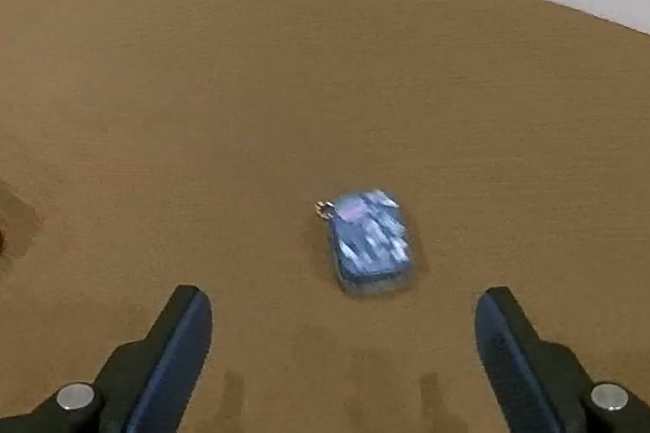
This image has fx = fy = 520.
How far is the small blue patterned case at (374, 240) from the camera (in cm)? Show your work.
True span ≈ 3.4 cm
Edge pixels: (333, 253), (407, 230)
Span in pixels = √((407 - 333)² + (253 - 230)²) = 77 px
Distance from the camera = focal length · true span / span in pixels = 520 · 3.4 / 77 = 23.0 cm
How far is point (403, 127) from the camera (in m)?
0.29
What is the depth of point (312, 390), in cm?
19.8
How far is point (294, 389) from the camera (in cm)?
19.8
